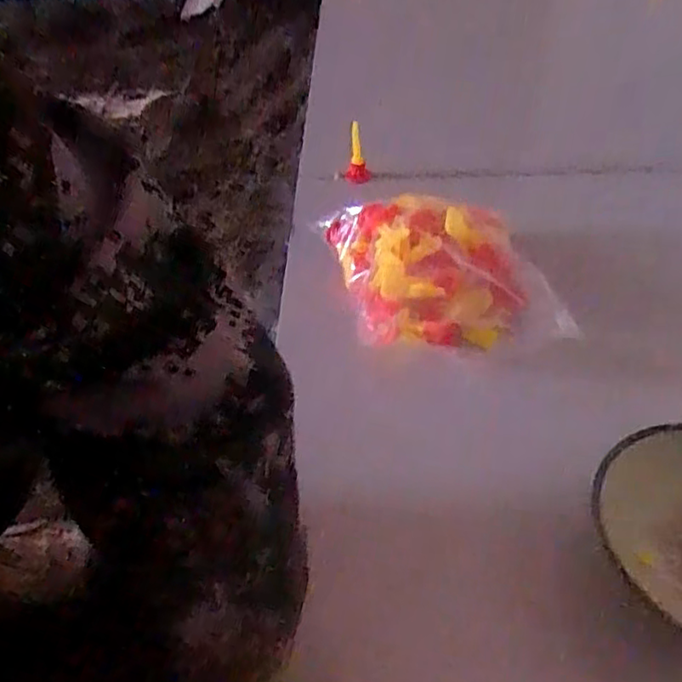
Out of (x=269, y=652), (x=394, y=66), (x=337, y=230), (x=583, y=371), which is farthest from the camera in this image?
(x=394, y=66)

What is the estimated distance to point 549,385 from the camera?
26.32 inches

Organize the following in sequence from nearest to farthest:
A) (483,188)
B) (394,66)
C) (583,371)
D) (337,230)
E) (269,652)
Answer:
(269,652) → (583,371) → (337,230) → (394,66) → (483,188)

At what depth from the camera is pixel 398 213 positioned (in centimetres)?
70.4

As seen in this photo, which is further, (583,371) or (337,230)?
(337,230)

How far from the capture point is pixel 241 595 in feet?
1.091

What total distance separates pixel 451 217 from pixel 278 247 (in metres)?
0.259

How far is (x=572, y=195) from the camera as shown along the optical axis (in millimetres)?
967

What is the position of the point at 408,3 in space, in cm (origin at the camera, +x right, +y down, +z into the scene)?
(7.6, -37.8, 74.6)

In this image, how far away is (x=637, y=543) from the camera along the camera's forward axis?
490mm

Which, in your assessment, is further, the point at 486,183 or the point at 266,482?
the point at 486,183

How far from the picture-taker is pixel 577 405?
2.220 feet

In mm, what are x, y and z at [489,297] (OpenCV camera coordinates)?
(148, -44, 653)

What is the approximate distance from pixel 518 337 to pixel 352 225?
216mm

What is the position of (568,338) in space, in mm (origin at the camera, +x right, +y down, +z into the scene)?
(223, -2, 640)

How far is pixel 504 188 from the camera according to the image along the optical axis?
37.40 inches

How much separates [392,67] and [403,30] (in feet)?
0.304

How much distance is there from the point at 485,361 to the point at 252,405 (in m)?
0.386

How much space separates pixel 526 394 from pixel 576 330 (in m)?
0.089

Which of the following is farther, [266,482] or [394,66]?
[394,66]

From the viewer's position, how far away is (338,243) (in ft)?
2.447

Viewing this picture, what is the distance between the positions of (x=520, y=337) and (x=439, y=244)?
0.416 ft

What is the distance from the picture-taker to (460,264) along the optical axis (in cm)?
65.0
